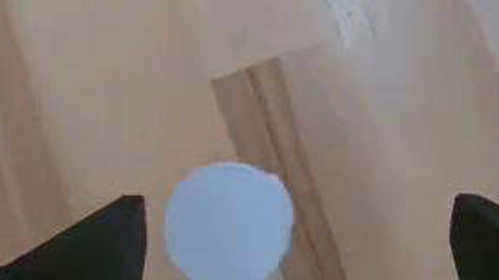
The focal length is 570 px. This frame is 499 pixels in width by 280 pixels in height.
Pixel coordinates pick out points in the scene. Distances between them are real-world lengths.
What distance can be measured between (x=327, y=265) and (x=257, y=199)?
2.80 inches

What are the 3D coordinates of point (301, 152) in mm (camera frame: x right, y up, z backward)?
(16, -4, -180)

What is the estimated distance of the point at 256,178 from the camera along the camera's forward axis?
11.8 centimetres

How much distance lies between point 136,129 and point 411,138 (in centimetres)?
8.7

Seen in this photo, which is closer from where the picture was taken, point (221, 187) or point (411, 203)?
point (221, 187)

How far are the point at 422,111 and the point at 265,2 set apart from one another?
0.061 meters

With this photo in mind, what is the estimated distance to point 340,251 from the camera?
0.180 metres

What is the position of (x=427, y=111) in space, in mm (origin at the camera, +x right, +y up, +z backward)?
(57, 9, -182)

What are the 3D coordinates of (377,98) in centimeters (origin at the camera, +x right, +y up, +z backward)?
(4.1, 1.3, -18.1)

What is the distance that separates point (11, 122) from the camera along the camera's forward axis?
0.177 m

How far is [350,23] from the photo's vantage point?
181mm

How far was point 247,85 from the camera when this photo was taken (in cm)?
17.9

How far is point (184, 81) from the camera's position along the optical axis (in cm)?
17.9

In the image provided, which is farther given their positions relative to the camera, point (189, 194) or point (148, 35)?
point (148, 35)

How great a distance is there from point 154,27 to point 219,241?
0.286 feet

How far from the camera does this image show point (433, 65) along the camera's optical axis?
0.597 feet

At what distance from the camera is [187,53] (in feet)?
0.587

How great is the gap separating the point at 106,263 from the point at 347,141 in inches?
4.38

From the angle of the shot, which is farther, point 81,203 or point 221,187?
point 81,203

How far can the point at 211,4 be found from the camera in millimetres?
179
